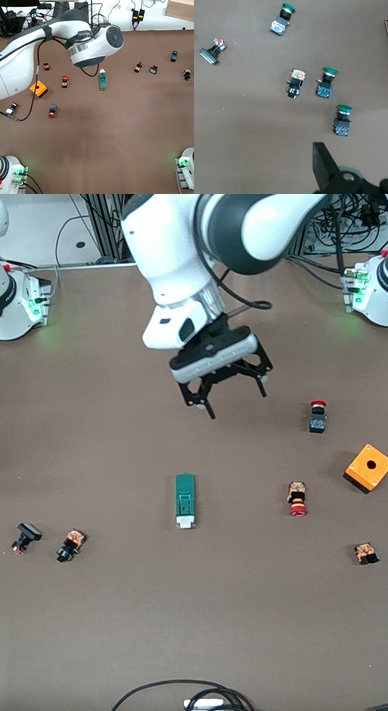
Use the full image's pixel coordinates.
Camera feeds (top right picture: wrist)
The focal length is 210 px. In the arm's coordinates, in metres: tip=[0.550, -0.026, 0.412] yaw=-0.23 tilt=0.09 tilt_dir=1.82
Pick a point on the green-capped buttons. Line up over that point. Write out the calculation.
Green-capped buttons: at (329, 81)
Going straight down, the gripper lands at: (265, 88)
Gap right in the picture ≈ 0.172 m
Gap up in the picture ≈ 0.017 m
Picture right, in the arm's axes = (cos(yaw), sin(yaw)) = (cos(-0.23), sin(-0.23)) = (0.974, -0.228)
Picture up, in the arm's axes = (-sin(yaw), cos(yaw)) = (0.228, 0.974)
Move = gap right * picture right + gap up * picture up = 0.172 * (0.974, -0.228) + 0.017 * (0.228, 0.974) = (0.171, -0.023) m
New position = tip + move = (0.550, -0.026) + (0.171, -0.023) = (0.721, -0.049) m
Distance to move = sqrt(0.171^2 + (-0.023)^2) = 0.173 m
Already lined up (within 0.02 m)? 0.173 >= 0.02, so no
